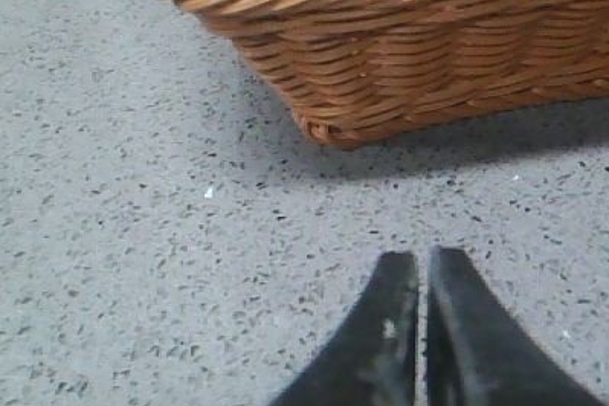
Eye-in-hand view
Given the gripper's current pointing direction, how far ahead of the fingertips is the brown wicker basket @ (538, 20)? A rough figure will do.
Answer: 9cm
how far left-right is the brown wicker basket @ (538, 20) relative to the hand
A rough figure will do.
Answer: 3cm right
